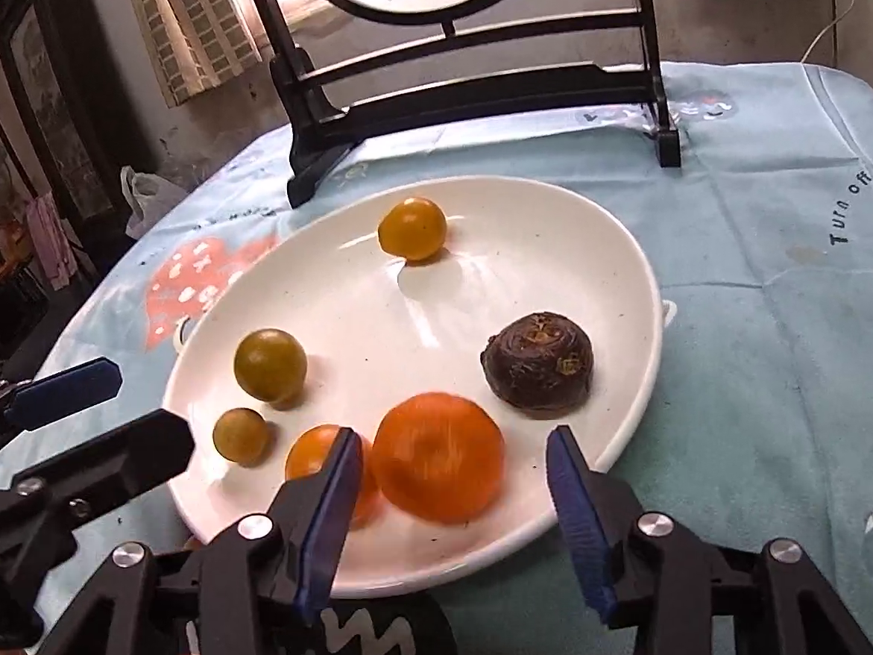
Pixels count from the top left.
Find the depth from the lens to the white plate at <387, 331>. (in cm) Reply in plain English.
The white plate at <387, 331> has a depth from the camera of 24.7 centimetres.
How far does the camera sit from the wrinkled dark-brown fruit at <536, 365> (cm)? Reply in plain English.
In this image, the depth of the wrinkled dark-brown fruit at <536, 365> is roughly 17.2 centimetres.
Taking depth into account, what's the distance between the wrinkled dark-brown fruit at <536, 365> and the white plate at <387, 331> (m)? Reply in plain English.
The Euclidean distance from the wrinkled dark-brown fruit at <536, 365> to the white plate at <387, 331> measures 0.102 metres.
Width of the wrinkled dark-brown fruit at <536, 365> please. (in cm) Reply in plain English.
The physical width of the wrinkled dark-brown fruit at <536, 365> comes out to 4.5 centimetres.
